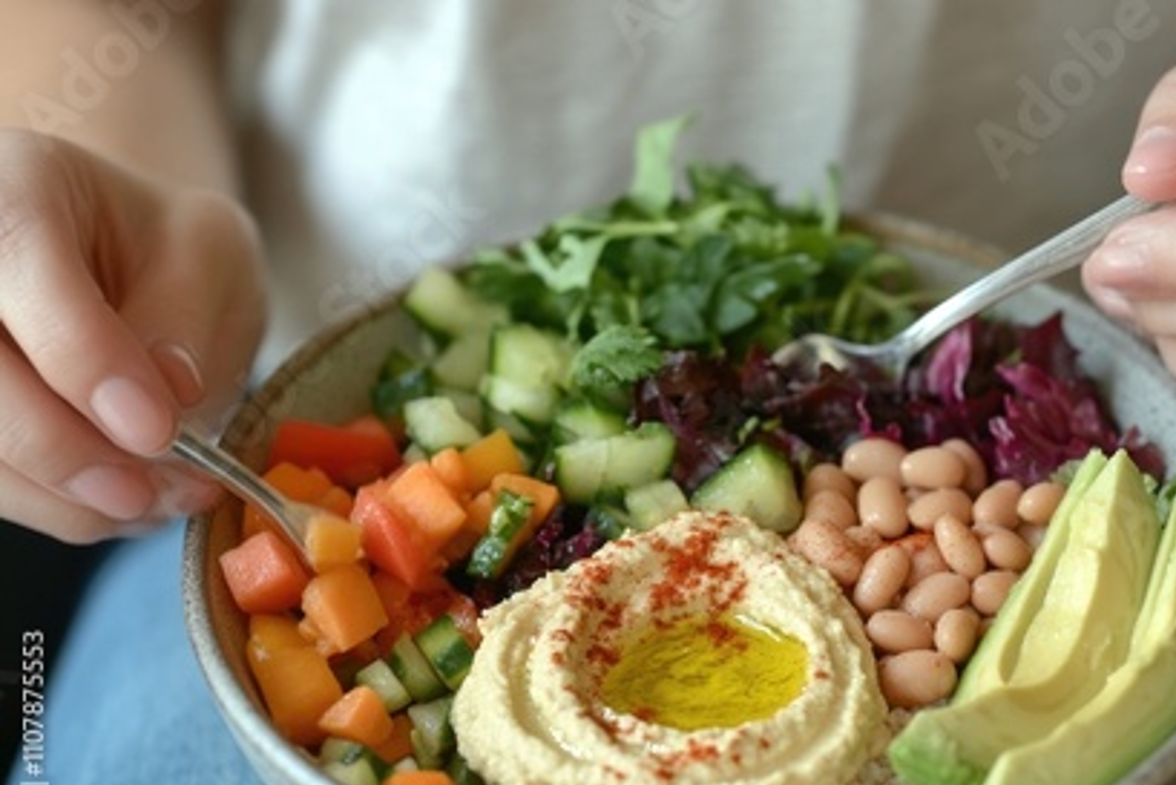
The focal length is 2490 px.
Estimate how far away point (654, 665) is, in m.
0.496
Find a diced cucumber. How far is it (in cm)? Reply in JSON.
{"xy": [613, 461], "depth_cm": 53.2}
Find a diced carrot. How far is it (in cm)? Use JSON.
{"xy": [291, 680], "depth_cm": 48.6}
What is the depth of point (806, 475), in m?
0.535
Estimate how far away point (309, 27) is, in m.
0.638
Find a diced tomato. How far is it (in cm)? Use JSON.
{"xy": [337, 450], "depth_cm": 54.3}
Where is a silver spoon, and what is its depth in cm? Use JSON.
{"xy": [248, 487], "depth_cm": 50.9}
